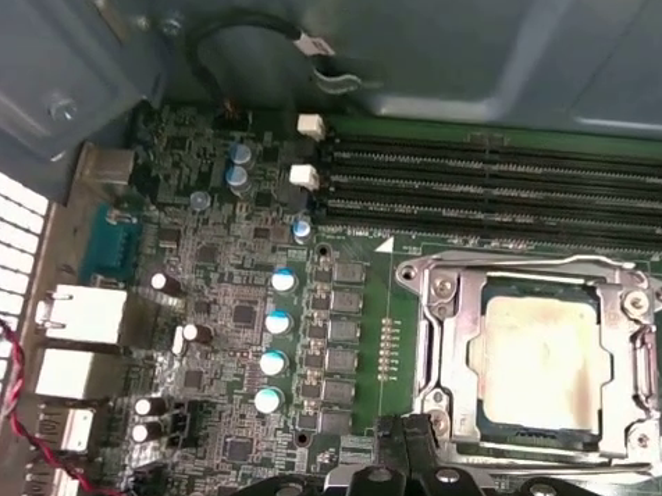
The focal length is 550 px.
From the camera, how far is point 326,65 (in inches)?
7.62

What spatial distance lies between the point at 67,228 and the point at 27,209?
2.0cm

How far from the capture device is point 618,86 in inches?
7.15

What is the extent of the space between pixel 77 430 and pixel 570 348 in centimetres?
16.5

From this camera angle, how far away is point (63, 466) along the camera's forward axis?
0.529ft

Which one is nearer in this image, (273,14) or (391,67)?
(273,14)

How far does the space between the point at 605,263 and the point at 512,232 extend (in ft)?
0.116

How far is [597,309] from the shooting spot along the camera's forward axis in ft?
0.625

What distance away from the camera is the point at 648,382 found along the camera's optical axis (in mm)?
184

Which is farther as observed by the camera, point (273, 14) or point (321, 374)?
point (321, 374)

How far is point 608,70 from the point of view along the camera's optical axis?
6.80 inches

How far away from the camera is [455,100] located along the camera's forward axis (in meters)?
0.210

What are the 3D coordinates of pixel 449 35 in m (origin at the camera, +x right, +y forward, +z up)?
(0.038, 0.170, 0.068)

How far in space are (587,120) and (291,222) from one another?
0.121 m

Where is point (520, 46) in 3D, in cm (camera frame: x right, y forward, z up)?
(6.1, 17.0, 6.5)

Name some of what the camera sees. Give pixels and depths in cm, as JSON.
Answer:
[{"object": "cpu", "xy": [540, 352], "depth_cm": 18.6}]

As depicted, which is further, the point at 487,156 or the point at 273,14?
the point at 487,156

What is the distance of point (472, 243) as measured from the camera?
204 mm
